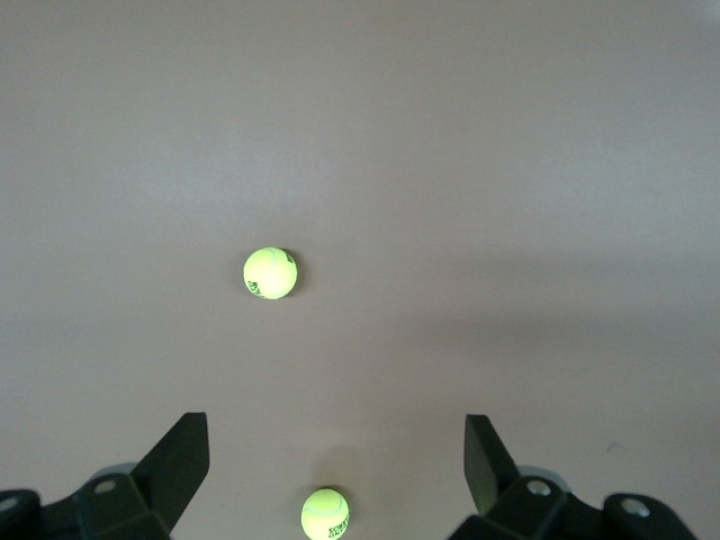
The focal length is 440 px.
I'm checking: the spot at pixel <551, 80> further than 0.2 metres from the camera? (Y/N)
Answer: Y
I'm checking: the spot at pixel <431, 334> further than 0.3 metres from the camera? (Y/N)
Answer: Y
I'm checking: the spot at pixel <111, 276> further than 1 metre from the camera? (Y/N)
Answer: N
I'm checking: the spot at pixel <361, 209> further than 0.2 metres from the camera? (Y/N)
Answer: Y
